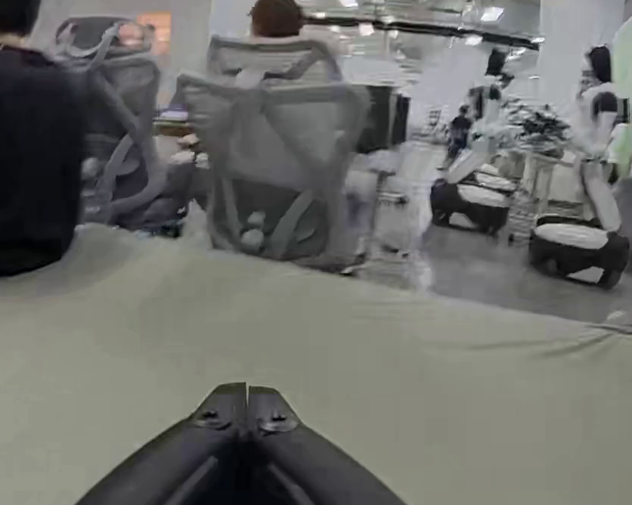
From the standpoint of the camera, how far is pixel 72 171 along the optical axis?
864 millimetres

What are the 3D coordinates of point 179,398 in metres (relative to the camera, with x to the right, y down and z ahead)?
(-0.184, 0.207, 0.562)

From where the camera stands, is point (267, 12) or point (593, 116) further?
point (593, 116)

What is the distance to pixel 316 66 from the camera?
0.92 meters

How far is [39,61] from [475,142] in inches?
133.46

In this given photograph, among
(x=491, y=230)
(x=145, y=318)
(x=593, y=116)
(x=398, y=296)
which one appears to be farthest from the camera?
(x=491, y=230)

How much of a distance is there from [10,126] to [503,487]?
3.310 ft

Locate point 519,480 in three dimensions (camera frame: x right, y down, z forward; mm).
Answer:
(268, 297, 477)

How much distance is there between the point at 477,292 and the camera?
2.28m

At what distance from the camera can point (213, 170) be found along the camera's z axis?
117.2 cm

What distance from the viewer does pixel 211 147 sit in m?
1.11

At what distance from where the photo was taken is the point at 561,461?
1.652ft

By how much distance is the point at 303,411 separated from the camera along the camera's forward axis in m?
0.58

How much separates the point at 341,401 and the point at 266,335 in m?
0.21

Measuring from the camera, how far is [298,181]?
1106mm

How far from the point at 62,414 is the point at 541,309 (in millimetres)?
2269

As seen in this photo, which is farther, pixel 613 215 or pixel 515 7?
pixel 515 7

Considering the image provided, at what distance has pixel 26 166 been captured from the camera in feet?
2.41

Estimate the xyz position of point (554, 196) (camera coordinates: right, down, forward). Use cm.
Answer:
(213.9, -44.0, 347.9)

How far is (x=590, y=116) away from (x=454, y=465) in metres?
2.69

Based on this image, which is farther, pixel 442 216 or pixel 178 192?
pixel 442 216

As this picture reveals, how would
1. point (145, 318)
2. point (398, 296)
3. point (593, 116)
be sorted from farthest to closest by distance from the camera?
1. point (593, 116)
2. point (398, 296)
3. point (145, 318)

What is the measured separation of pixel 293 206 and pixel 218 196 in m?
0.24
